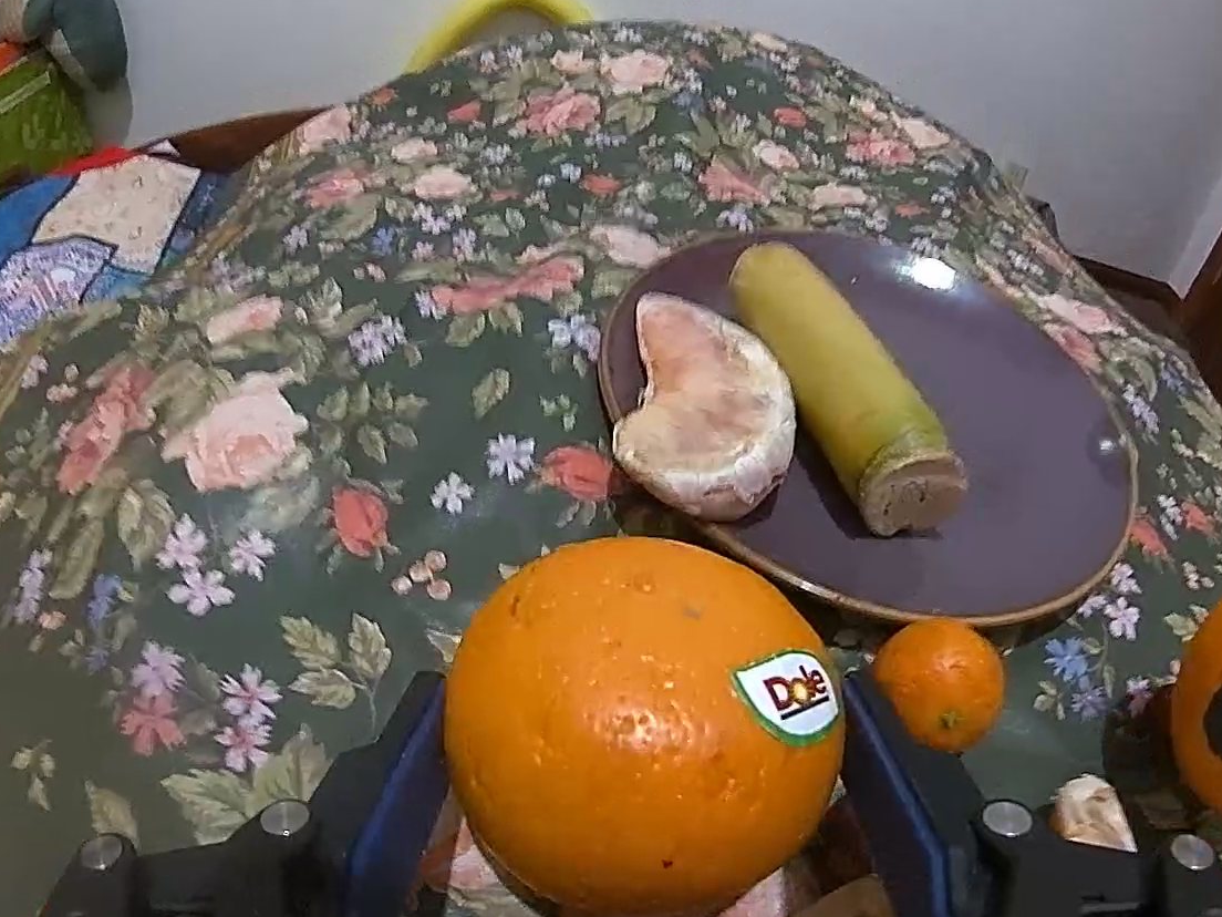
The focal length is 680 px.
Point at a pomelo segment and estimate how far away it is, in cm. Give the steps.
Pixel: (710, 421)
Edges: (640, 399), (795, 428)
Span in pixels = √((795 − 640)² + (428 − 399)²) = 158 px
Physical span ≈ 4.3 cm
Depth = focal length × physical span ÷ span in pixels = 680 × 4.3 ÷ 158 = 18.5 cm
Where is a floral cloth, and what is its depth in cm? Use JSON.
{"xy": [206, 460], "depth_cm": 16.2}
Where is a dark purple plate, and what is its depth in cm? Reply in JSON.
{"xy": [1003, 415], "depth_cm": 23.0}
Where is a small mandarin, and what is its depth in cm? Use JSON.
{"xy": [939, 687], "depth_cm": 13.6}
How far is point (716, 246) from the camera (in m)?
0.26
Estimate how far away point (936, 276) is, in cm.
26.8
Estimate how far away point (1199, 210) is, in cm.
151.9
